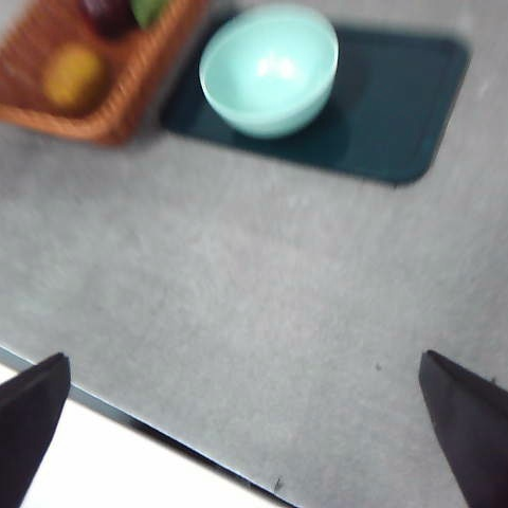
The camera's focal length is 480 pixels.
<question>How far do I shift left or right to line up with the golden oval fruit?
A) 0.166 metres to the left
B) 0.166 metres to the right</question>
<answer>A)</answer>
